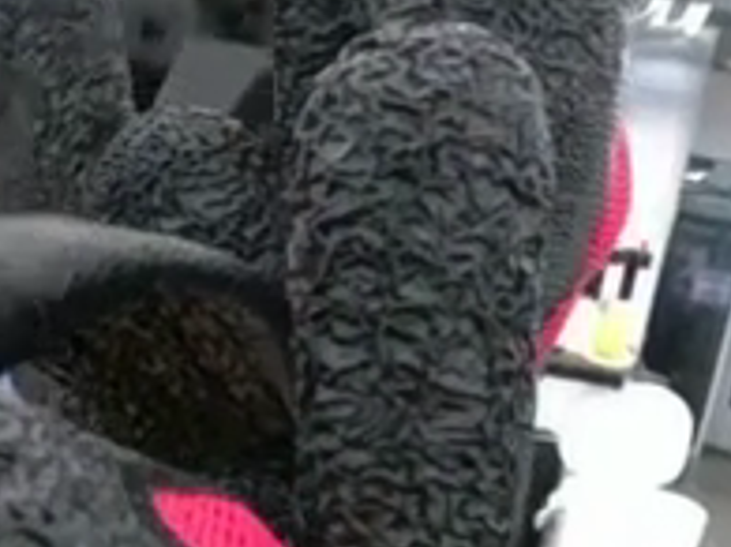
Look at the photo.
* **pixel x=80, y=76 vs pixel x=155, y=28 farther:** Pixel x=155, y=28.
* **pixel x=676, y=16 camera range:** 532.4 cm.
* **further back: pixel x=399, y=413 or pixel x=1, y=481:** Pixel x=399, y=413.
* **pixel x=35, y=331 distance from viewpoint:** 8.4 cm.
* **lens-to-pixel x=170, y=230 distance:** 10.9 cm.
